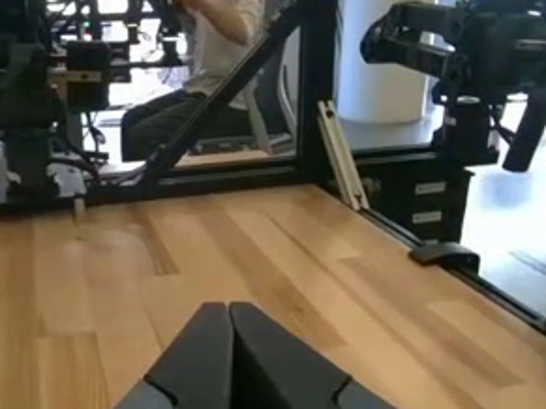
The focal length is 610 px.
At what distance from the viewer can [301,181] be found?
820mm

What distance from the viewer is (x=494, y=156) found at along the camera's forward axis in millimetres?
912

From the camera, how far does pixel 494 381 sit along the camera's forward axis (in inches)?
16.51

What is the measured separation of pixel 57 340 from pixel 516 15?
2.209 ft

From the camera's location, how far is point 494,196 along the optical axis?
347.5 centimetres

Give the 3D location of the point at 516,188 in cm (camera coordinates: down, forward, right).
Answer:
(-8.2, 357.6, 131.0)

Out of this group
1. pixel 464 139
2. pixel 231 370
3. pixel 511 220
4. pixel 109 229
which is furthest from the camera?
pixel 511 220

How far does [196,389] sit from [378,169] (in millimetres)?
803

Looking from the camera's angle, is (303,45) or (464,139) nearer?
(303,45)

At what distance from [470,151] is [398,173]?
0.11 meters

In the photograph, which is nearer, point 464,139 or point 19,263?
point 19,263

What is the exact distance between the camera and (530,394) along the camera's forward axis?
40.8cm

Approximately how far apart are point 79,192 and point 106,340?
30.3cm

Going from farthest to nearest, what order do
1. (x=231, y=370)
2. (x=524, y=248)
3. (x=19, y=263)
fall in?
1. (x=524, y=248)
2. (x=19, y=263)
3. (x=231, y=370)

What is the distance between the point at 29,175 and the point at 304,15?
38.0cm

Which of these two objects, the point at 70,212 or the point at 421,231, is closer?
the point at 70,212

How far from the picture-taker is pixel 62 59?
1.777 feet

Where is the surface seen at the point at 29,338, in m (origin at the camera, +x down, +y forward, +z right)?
(0.102, 0.437, -0.185)

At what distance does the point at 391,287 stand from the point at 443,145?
0.41 m

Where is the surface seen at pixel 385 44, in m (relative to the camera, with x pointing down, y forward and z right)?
(-0.247, 0.988, 0.168)

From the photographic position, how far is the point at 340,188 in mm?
769

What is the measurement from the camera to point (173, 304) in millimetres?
498

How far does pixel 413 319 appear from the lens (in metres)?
0.49
